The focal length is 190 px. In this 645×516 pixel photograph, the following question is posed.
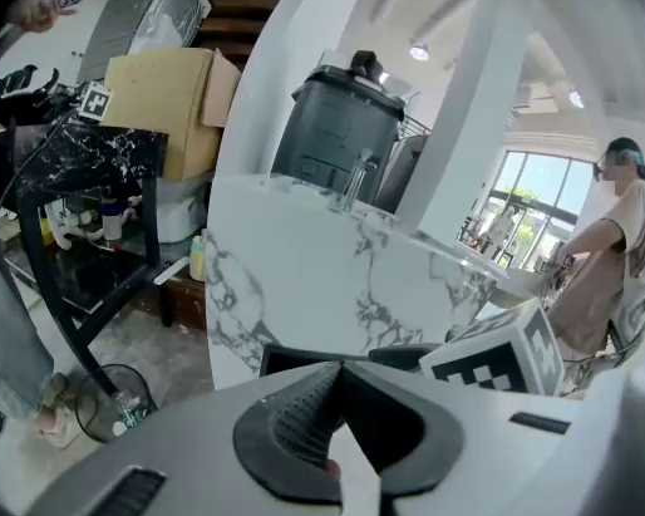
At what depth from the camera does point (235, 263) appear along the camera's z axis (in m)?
0.209

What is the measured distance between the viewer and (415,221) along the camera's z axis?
707 millimetres

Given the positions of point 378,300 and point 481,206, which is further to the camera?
point 481,206

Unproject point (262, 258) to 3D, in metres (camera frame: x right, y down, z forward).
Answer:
(-0.067, 0.000, 0.209)

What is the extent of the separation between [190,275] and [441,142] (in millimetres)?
1207

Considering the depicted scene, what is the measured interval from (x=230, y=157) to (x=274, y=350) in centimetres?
80.4

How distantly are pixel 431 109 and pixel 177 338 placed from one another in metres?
6.864

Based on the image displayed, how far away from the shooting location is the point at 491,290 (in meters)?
0.262

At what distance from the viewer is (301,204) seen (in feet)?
0.616

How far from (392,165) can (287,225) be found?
4.369 ft

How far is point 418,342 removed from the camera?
298 mm

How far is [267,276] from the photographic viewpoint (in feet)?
0.721

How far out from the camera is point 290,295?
23.3 cm

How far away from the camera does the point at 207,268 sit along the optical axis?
208mm

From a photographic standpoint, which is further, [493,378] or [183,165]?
[183,165]

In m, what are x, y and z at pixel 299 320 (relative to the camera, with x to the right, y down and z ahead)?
(-0.033, 0.086, 0.252)

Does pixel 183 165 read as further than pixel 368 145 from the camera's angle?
No

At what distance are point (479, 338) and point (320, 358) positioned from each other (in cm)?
25.7

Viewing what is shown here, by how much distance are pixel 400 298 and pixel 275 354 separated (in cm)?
20.9

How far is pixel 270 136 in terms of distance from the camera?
1047mm

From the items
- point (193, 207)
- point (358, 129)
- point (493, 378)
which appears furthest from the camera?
point (193, 207)

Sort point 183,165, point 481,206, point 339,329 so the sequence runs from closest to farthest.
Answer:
1. point 339,329
2. point 183,165
3. point 481,206

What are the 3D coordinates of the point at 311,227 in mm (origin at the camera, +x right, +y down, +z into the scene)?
(-11, -32, 199)
